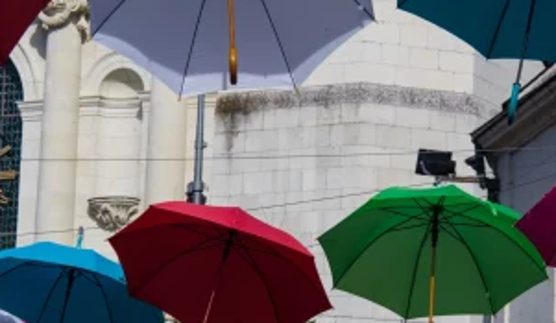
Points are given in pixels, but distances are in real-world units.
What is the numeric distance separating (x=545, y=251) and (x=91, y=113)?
22087 mm

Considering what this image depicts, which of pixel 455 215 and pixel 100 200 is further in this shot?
pixel 100 200

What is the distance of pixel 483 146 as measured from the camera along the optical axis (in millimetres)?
37457

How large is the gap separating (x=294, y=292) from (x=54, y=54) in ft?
73.9

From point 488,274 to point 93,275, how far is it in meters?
3.68

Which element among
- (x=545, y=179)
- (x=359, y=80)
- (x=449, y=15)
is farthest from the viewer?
(x=359, y=80)

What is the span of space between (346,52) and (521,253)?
59.3 ft

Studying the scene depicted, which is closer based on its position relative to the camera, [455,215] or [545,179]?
[455,215]

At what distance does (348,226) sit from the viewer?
2302cm

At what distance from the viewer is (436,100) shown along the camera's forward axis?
40.7 metres

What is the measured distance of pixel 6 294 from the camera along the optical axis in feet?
78.8

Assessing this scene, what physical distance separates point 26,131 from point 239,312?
74.9 ft

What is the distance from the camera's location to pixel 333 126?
40.7 metres

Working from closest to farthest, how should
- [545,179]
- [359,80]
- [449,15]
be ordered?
1. [449,15]
2. [545,179]
3. [359,80]

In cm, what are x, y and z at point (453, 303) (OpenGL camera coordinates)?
(152, -123, -2296)

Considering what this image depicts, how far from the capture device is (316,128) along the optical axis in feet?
134

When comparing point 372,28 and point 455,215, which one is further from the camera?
point 372,28

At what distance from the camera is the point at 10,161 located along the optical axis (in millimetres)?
43695

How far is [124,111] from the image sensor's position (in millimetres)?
43170

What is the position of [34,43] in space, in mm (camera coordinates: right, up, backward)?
(-4025, 1952, -43632)

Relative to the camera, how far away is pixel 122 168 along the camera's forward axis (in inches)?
1679

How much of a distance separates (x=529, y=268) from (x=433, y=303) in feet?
3.15

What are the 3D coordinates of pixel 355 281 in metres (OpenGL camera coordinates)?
(0.68, -1.05, -23.17)
